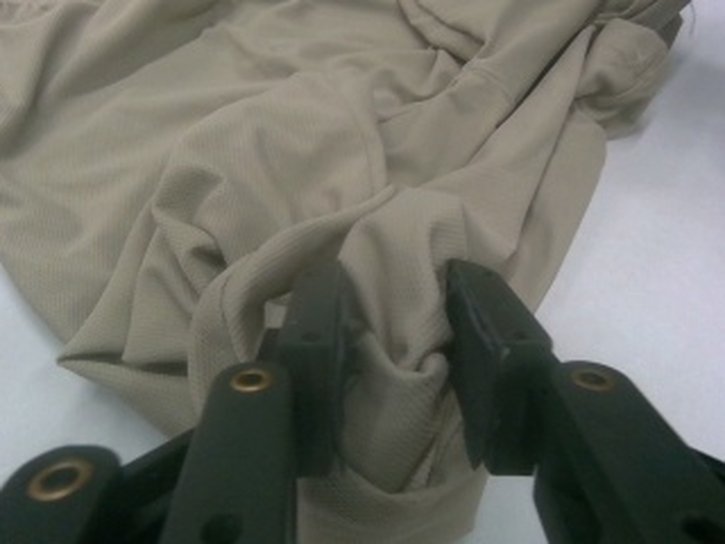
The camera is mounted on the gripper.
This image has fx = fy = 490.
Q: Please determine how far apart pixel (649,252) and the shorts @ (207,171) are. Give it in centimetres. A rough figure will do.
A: 17 cm
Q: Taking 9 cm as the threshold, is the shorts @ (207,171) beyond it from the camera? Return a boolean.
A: true
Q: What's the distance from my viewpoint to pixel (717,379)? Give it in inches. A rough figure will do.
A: 7 in
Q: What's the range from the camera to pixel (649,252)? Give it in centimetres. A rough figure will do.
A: 20 cm
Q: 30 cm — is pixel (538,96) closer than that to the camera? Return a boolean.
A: true
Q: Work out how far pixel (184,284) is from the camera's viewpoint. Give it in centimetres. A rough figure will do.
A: 14 cm
